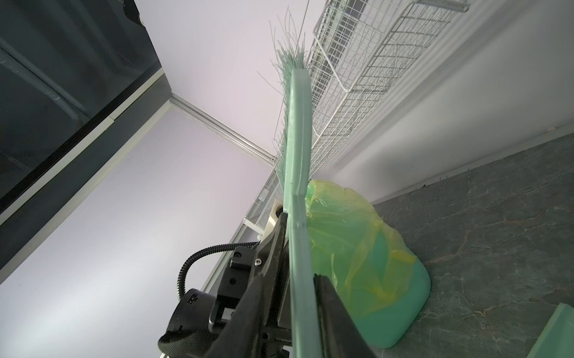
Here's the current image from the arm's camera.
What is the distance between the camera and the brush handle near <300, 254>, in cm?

8.6 centimeters.

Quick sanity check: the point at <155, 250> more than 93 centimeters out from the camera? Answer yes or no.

No.

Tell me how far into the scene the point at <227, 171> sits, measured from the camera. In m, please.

0.874 meters.

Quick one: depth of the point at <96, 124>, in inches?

65.7 inches.

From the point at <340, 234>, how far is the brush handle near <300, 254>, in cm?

25.3 centimeters.

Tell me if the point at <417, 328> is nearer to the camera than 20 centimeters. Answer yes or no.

No.

